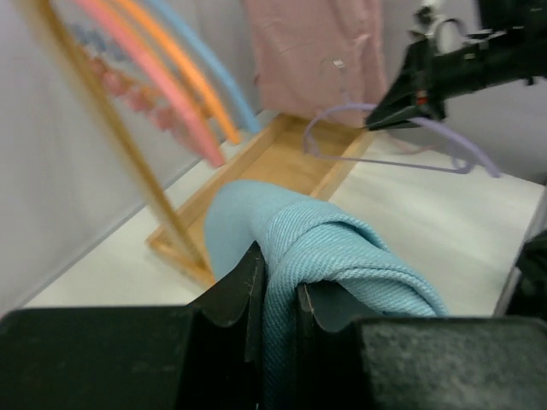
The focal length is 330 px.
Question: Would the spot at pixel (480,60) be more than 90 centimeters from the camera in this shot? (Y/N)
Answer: N

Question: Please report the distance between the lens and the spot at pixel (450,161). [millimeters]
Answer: roughly 733 millimeters

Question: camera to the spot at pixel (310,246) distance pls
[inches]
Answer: roughly 4.2 inches

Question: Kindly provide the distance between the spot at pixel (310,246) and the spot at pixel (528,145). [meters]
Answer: roughly 0.768 meters

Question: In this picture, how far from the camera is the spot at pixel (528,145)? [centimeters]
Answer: roughly 67.4 centimeters

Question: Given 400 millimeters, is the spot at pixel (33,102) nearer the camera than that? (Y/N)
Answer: N

